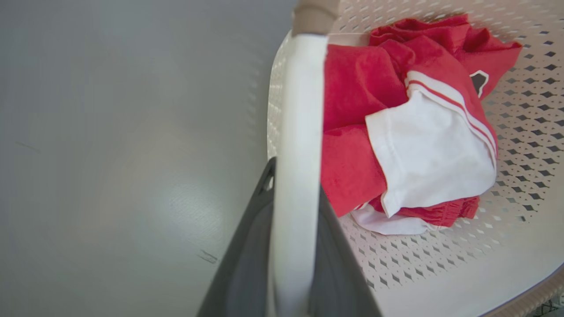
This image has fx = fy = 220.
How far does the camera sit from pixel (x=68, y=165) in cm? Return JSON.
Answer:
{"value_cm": 16.5}
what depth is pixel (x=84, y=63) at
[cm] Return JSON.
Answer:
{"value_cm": 15.0}
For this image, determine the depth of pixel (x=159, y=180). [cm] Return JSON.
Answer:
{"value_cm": 19.1}
